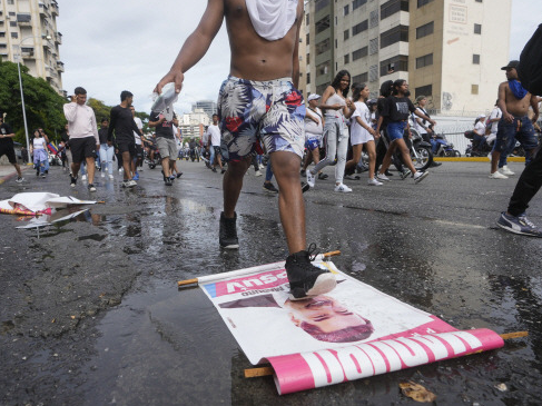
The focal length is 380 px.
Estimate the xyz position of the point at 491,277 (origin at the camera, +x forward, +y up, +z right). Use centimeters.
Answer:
(191, -37, 111)

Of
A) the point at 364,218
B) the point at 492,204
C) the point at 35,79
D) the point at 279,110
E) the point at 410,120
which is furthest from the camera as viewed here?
the point at 35,79

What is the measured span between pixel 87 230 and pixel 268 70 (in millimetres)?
2228

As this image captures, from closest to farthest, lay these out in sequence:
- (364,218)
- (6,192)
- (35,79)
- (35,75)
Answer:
(364,218) < (6,192) < (35,79) < (35,75)

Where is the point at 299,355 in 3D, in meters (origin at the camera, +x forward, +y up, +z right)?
(1.13, -0.44, 0.08)

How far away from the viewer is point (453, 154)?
653 inches

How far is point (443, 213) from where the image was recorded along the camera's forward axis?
12.5 feet

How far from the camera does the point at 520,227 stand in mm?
2790

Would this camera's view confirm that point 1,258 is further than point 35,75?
No

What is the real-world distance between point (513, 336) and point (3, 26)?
3325 inches

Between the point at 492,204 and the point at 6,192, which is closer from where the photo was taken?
the point at 492,204

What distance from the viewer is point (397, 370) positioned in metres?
1.13

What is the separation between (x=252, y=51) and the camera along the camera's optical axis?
2097 millimetres

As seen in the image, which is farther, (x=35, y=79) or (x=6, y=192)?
(x=35, y=79)

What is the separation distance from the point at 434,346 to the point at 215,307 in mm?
859

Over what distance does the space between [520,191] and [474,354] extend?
2.06 metres

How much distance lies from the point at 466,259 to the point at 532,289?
497mm

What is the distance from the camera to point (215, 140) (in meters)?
12.6

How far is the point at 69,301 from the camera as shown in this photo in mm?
1742

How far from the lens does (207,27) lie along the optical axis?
2065 mm

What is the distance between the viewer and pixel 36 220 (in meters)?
3.86

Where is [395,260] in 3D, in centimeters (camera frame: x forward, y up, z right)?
(224, -34, 73)

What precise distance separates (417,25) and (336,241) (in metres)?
43.3
